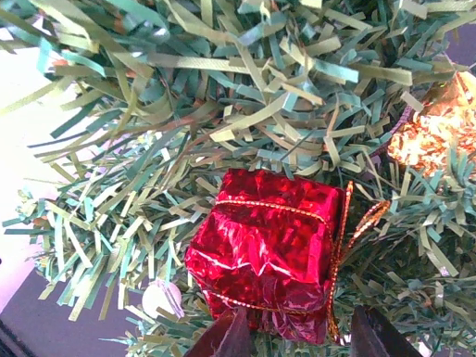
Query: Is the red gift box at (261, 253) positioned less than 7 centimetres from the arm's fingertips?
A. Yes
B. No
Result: A
